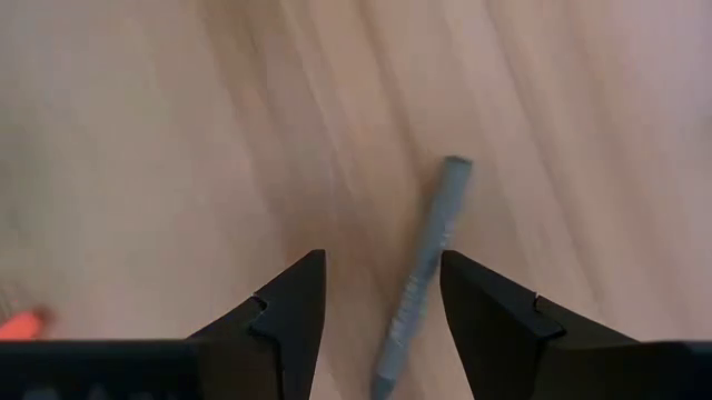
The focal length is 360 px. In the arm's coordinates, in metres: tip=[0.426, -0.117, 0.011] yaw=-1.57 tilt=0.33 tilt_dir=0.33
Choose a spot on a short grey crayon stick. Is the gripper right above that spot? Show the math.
Short grey crayon stick: at (425, 263)
Where the gripper would land: (386, 256)
Error right in the image ~ 0.012 m
Error up in the image ~ -0.002 m
Image right, in the arm's axes = (cos(yaw), sin(yaw)) = (cos(-1.57), sin(-1.57)) = (0.001, -1.000)
Image up, in the arm's axes = (-sin(yaw), cos(yaw)) = (1.000, 0.001)
Move = error right * image right + error up * image up = 0.012 * (0.001, -1.000) + (-0.002) * (1.000, 0.001) = (-0.002, -0.012) m
New position = tip + move = (0.426, -0.117) + (-0.002, -0.012) = (0.424, -0.129) m
Distance to move = sqrt((-0.002)**2 + (-0.012)**2) = 0.012 m
Lined up (within 0.02 m)? 0.012 < 0.02, so yes
